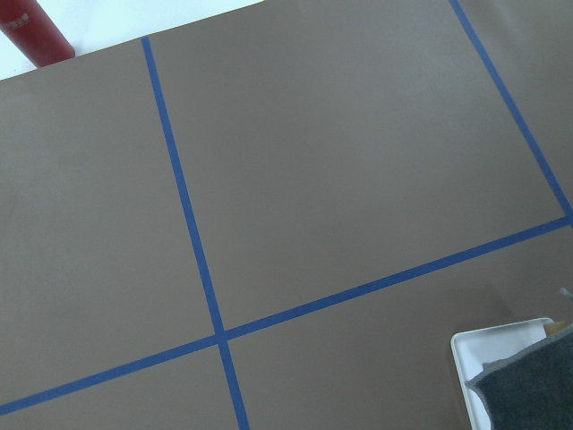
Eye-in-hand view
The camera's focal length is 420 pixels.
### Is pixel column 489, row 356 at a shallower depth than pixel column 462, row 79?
Yes.

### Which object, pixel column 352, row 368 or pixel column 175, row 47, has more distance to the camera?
Pixel column 175, row 47.

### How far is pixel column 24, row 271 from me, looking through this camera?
18.1 inches.

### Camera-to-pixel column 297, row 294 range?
17.4 inches.

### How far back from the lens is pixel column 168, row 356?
16.9 inches.

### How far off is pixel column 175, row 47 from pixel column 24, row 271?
12.8 inches.

